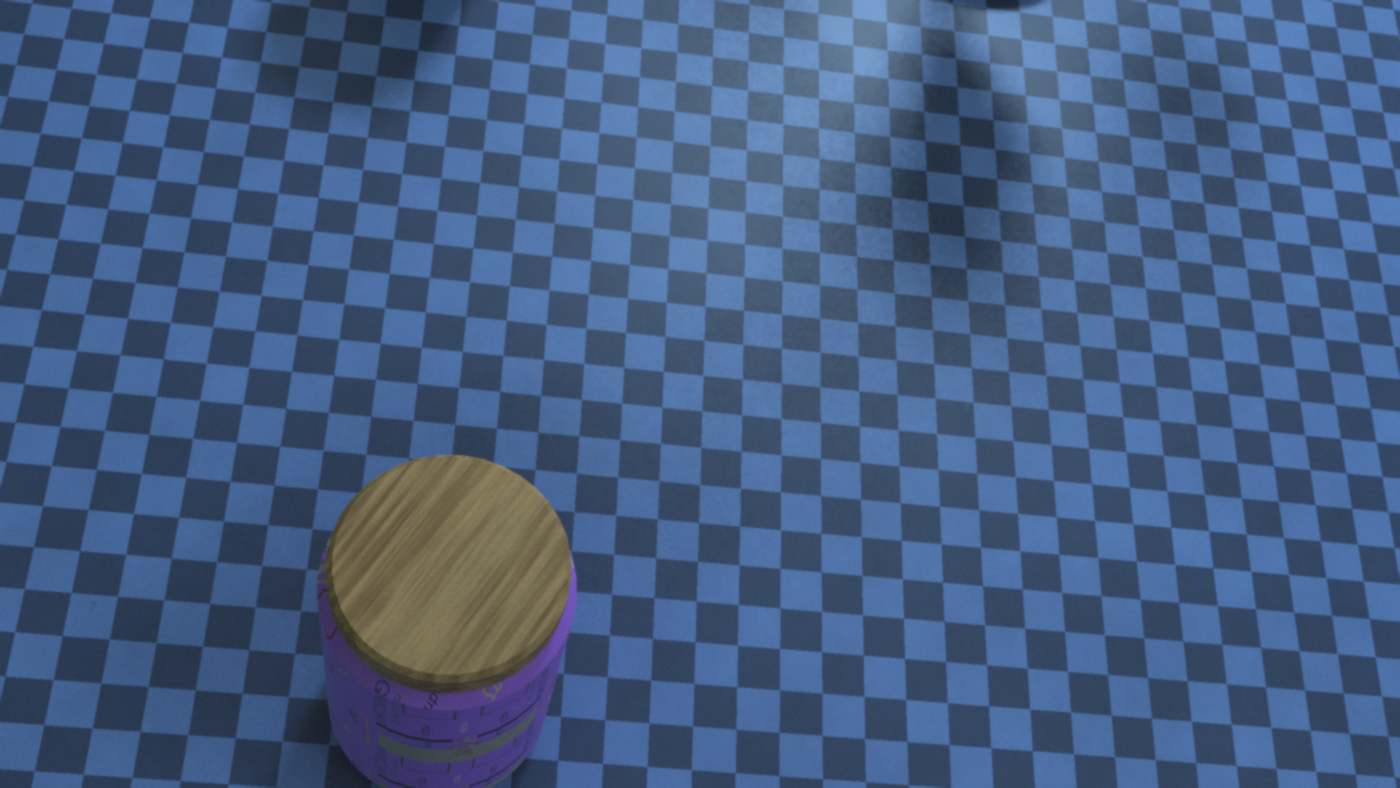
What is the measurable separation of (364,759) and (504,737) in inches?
2.53

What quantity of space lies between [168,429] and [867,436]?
11.62 inches

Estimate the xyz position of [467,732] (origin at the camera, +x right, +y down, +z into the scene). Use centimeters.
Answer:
(-7.7, 11.2, 57.3)

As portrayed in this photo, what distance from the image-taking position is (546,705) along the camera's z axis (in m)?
0.63

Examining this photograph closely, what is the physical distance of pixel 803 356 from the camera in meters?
0.77

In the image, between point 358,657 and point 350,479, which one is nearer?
point 358,657

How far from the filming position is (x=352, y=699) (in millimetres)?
574

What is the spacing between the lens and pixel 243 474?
2.309ft

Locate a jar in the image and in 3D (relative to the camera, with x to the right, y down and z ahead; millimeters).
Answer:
(443, 622), at (-80, 71, 539)

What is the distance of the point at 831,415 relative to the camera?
76.0cm

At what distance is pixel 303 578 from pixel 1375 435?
487mm

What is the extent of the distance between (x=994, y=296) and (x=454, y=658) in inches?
14.34

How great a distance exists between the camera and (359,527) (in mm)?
549

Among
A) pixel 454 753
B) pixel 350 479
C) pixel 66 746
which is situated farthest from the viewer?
pixel 350 479

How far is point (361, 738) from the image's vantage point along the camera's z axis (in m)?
0.61

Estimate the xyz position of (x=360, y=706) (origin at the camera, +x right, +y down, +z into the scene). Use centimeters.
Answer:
(-11.3, 10.4, 57.3)

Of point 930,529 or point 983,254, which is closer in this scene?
point 930,529

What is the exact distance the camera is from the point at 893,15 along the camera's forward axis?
869mm
